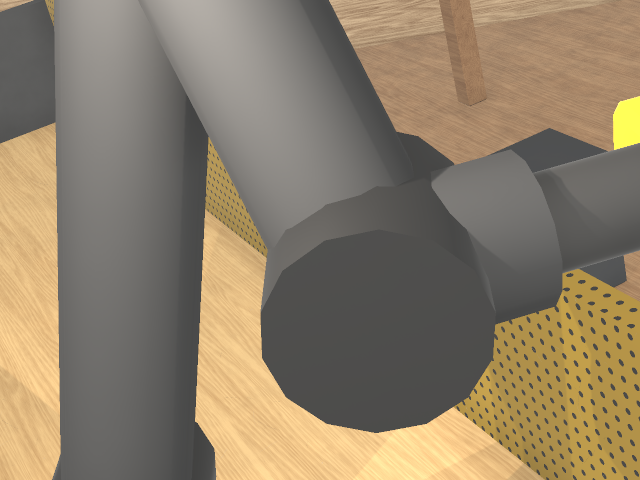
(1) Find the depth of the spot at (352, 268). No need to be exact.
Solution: 46 centimeters
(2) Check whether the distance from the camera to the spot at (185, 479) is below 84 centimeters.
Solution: yes
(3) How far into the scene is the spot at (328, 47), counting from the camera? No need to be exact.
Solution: 49 centimeters
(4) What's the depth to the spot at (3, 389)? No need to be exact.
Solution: 108 centimeters
